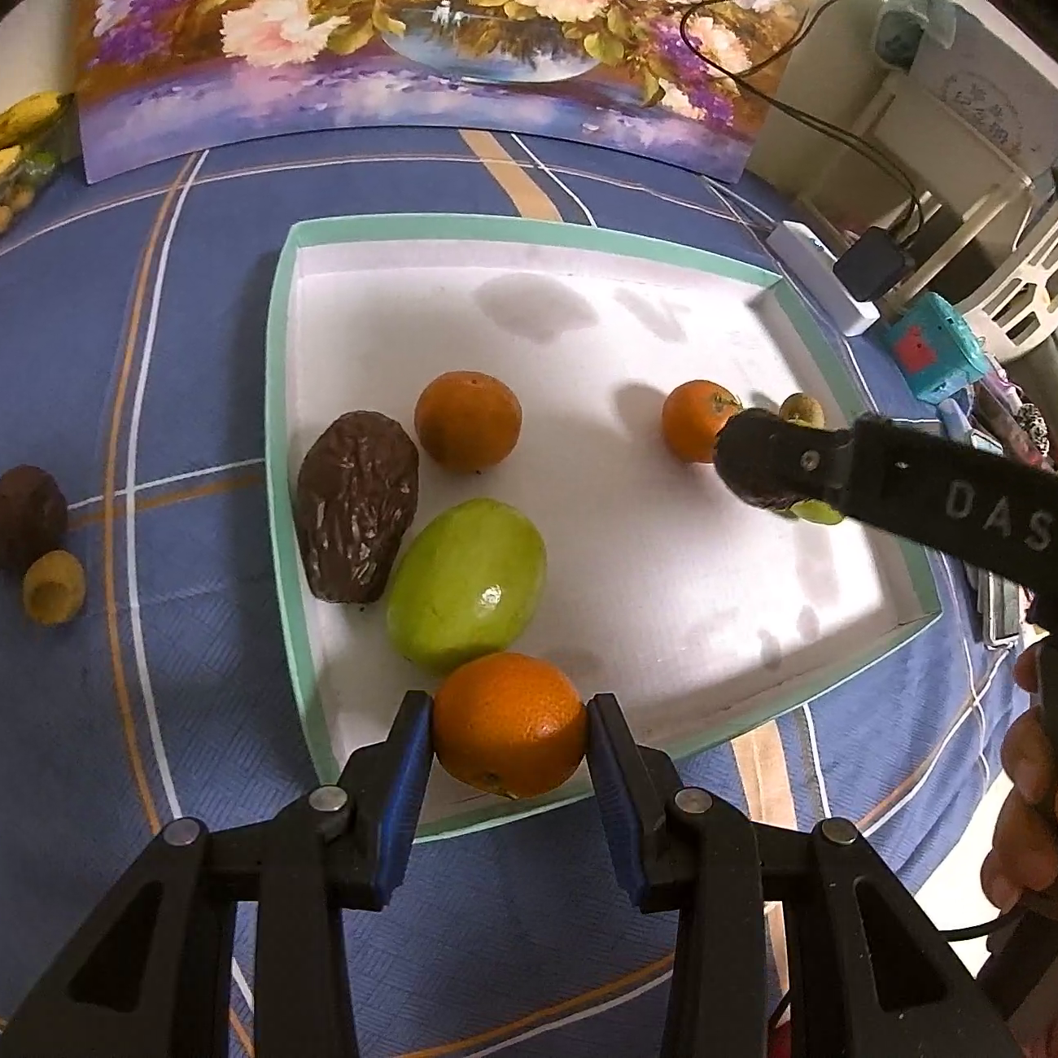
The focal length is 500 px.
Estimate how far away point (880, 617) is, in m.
0.212
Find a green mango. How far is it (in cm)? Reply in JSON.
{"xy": [465, 585], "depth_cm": 12.4}
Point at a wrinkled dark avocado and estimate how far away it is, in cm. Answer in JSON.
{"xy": [357, 483], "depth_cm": 13.2}
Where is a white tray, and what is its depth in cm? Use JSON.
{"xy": [714, 611], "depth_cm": 18.3}
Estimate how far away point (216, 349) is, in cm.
16.6
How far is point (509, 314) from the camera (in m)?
0.204
